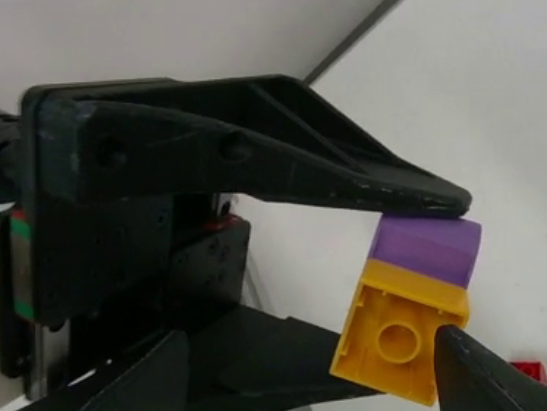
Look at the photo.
Report the depth difference of point (302, 30) with respect to point (28, 242). Report lengths in centimeters. Tell me briefly.
Answer:
The gap is 60.0 centimetres.
Report the depth difference of point (414, 93) with respect to point (332, 333). Report lengths in centimeters. Tell me briefly.
Answer:
The gap is 35.5 centimetres.
Report the depth difference of point (440, 25) with respect to point (445, 297). Report lengths in centimeters. Tell me briefly.
Answer:
The gap is 43.5 centimetres.
Depth reading at point (484, 18), in centimeters? Tell me briefly.
Answer:
Somewhere near 55.7 centimetres.
Tell me the distance between point (28, 242) and point (414, 93). Report lengths in centimeters. Tell me briefly.
Answer:
Just about 49.2 centimetres.
What's the straight distance from point (332, 333) over to point (302, 30), in centimeters? Tell me briefly.
Answer:
58.7 centimetres
